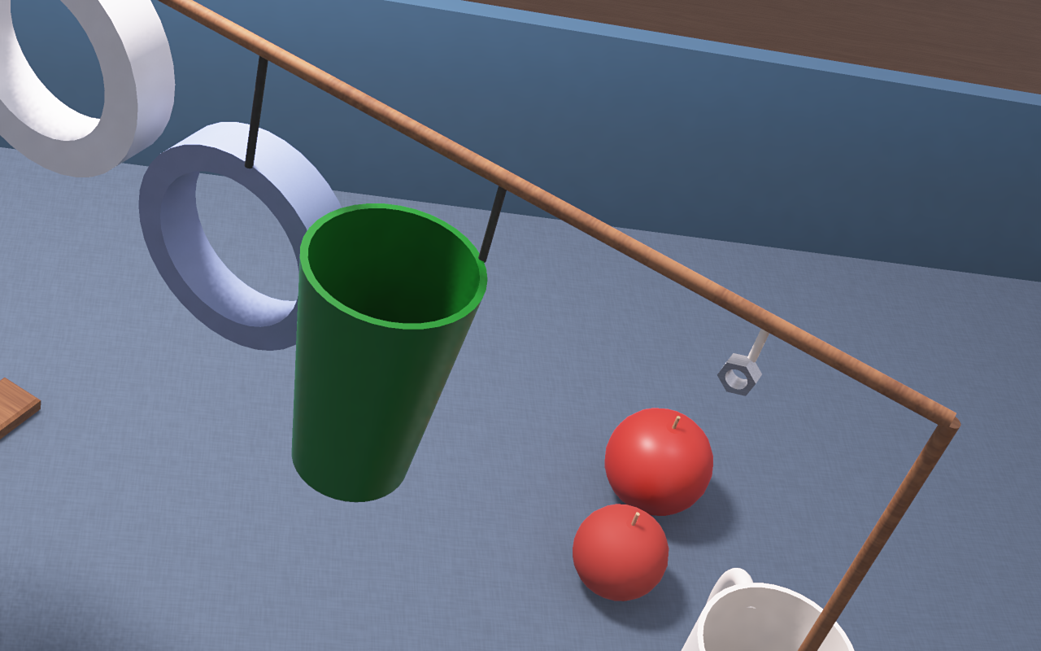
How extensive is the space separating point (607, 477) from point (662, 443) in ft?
0.162

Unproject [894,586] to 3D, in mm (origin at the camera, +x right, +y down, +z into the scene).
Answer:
(254, 177, 978)

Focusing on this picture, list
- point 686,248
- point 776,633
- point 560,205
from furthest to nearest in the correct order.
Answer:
point 686,248 > point 776,633 > point 560,205

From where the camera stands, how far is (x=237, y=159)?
1.953ft

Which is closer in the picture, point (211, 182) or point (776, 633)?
point (776, 633)

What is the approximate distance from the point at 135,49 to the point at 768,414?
0.617 metres

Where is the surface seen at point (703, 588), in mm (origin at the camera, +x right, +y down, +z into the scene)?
(119, 171, 937)

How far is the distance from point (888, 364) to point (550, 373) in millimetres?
291

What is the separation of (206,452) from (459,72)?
1.481 ft

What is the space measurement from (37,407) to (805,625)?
490 mm

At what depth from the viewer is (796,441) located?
3.484 feet

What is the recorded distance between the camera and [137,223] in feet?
3.500

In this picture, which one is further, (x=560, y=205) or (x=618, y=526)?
(x=618, y=526)

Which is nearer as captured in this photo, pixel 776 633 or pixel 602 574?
pixel 776 633

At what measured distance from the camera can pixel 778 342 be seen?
1143 mm

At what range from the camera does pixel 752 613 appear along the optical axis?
81.4 centimetres

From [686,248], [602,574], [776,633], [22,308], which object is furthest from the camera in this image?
[686,248]

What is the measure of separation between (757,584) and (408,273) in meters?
0.324

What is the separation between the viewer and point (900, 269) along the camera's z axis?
1256 millimetres

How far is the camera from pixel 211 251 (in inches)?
26.26

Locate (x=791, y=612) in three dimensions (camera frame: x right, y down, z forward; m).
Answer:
(0.152, 0.161, 0.807)

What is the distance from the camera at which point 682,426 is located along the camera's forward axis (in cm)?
94.6

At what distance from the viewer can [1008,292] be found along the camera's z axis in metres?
1.270
